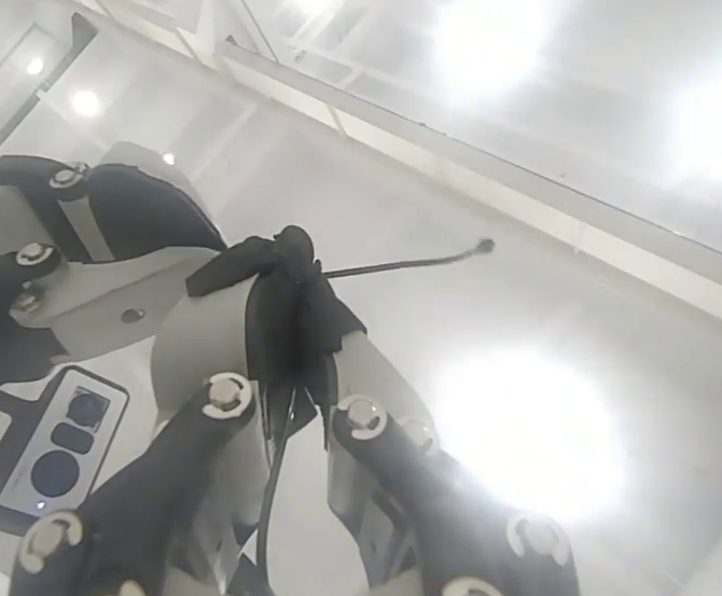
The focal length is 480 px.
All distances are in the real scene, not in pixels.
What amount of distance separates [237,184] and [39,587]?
12.596 feet

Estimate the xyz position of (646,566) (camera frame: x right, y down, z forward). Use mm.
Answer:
(1103, 1060, 2072)

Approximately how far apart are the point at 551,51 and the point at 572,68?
17.3 cm

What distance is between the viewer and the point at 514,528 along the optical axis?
8.0 cm

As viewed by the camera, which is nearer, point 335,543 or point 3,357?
point 3,357

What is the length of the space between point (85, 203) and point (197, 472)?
0.121 meters

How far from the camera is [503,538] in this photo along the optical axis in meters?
0.079

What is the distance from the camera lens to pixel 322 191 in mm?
3341

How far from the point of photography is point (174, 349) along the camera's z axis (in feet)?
0.367

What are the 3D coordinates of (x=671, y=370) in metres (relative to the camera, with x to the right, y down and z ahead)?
(1.391, 0.327, 2.395)

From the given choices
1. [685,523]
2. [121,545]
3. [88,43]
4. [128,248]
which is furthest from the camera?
[88,43]

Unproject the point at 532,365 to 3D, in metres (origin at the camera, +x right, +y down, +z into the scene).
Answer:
(0.843, 0.341, 2.561)

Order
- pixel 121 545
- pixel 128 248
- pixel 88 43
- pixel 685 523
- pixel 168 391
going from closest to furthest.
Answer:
pixel 121 545, pixel 168 391, pixel 128 248, pixel 685 523, pixel 88 43

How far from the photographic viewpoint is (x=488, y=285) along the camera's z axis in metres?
2.818

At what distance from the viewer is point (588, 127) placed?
265.4 centimetres

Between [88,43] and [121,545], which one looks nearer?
[121,545]

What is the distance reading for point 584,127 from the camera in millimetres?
2661

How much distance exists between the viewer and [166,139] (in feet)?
13.828

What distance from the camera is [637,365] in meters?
2.445

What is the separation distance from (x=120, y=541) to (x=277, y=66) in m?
3.551

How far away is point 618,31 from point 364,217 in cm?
169.0

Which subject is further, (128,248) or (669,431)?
(669,431)
